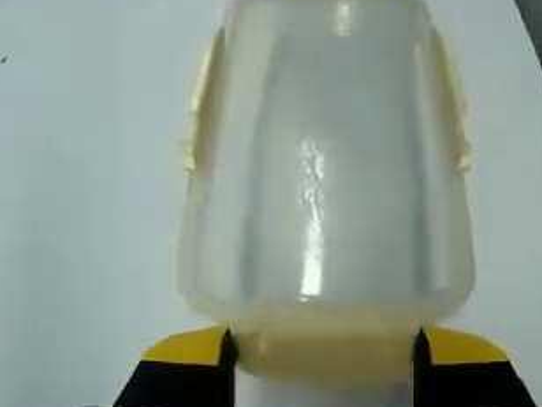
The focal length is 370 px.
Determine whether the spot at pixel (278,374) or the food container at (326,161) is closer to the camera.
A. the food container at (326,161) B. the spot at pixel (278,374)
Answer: B
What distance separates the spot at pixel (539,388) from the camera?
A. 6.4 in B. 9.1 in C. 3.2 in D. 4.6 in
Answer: A
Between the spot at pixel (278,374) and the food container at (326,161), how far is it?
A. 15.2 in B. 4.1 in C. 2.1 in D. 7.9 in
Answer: B
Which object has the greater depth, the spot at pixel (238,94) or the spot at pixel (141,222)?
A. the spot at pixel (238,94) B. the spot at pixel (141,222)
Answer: B
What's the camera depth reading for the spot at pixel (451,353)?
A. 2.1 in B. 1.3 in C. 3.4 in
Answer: C
